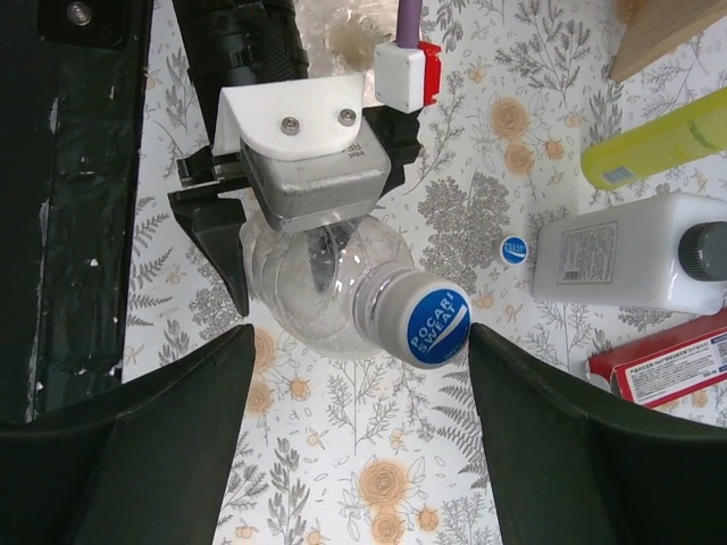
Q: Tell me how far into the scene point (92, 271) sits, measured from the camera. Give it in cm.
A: I'd estimate 38.2 centimetres.
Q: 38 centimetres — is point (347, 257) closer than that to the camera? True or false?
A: true
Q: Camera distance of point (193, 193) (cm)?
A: About 22.1 centimetres from the camera.
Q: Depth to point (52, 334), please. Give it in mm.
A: Point (52, 334) sits about 375 millimetres away.
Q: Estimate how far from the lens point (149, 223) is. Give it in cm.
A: Looks like 38.6 centimetres.
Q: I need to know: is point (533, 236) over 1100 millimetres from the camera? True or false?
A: false
